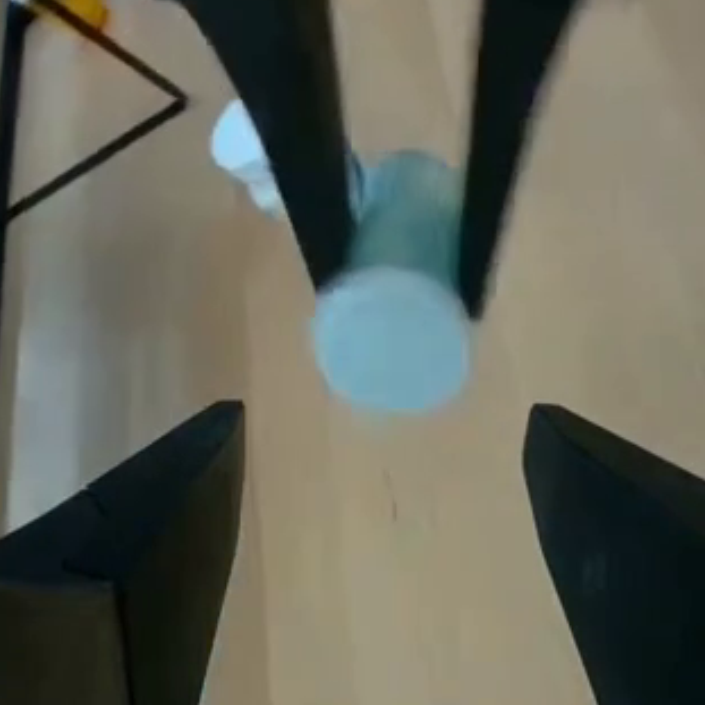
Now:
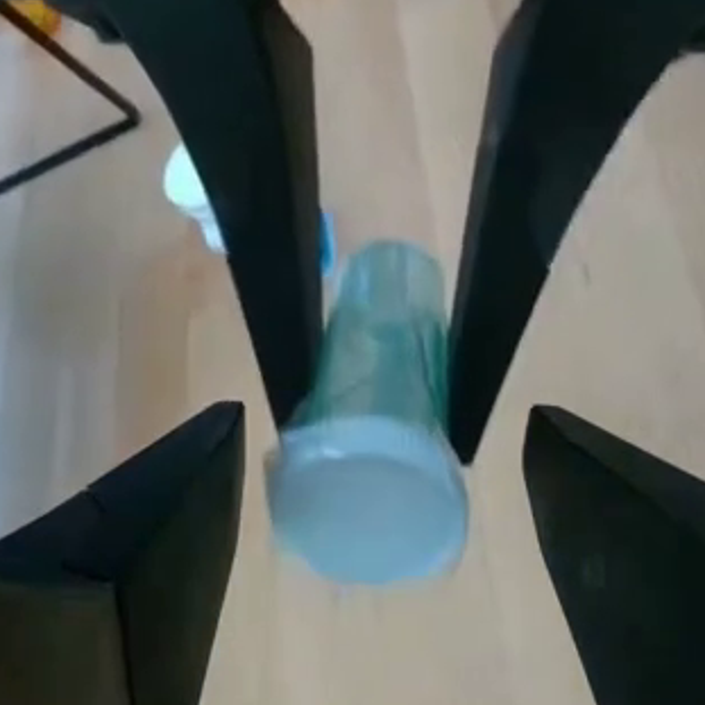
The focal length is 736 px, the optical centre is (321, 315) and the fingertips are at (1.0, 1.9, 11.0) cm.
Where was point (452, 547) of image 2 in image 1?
[462, 376]
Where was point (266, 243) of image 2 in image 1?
[304, 149]
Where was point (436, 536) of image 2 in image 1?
[448, 363]
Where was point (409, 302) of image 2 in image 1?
[429, 196]
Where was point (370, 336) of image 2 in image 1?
[394, 217]
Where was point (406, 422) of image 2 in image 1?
[423, 273]
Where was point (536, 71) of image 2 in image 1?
out of view
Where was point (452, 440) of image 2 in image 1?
[460, 291]
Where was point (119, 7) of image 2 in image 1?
out of view
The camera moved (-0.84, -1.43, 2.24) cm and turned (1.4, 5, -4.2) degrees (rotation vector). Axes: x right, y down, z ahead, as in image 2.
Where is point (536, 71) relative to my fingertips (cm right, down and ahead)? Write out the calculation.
In image 1: out of view, so can't triangulate
Depth by eye ≈ 9.2 cm
Right of the camera = (x − centre x) × depth ÷ focal length = (536 − 321) × 9.2 ÷ 736 = 2.7 cm
Down from the camera = (y − centre y) × depth ÷ focal length = (71 − 315) × 9.2 ÷ 736 = -3.0 cm
From the fingertips = (right, down, depth) − fingertips = (2.7, -3.0, 9.2) − (1.0, 1.9, 11.0) = (1.7, -4.9, -1.8) cm
Between the fingers? no
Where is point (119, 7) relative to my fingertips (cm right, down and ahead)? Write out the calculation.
In image 1: out of view, so can't triangulate
Depth by eye ≈ 9.3 cm
Right of the camera = (x − centre x) × depth ÷ focal length = (119 − 321) × 9.3 ÷ 736 = -2.6 cm
Down from the camera = (y − centre y) × depth ÷ focal length = (7 − 315) × 9.3 ÷ 736 = -3.9 cm
From the fingertips = (right, down, depth) − fingertips = (-2.6, -3.9, 9.3) − (1.0, 1.9, 11.0) = (-3.6, -5.8, -1.7) cm
Between the fingers? no
